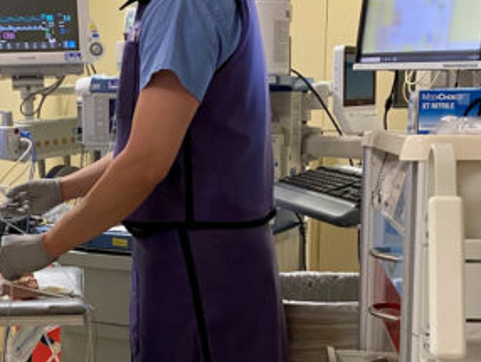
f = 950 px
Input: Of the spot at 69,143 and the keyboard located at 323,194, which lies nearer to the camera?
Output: The keyboard located at 323,194.
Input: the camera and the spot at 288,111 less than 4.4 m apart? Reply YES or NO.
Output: YES.
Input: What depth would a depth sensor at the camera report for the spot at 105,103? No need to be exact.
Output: About 3.3 m.
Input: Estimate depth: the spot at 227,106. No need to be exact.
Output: About 2.0 m.
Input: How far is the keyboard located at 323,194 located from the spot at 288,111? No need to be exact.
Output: About 0.6 m.
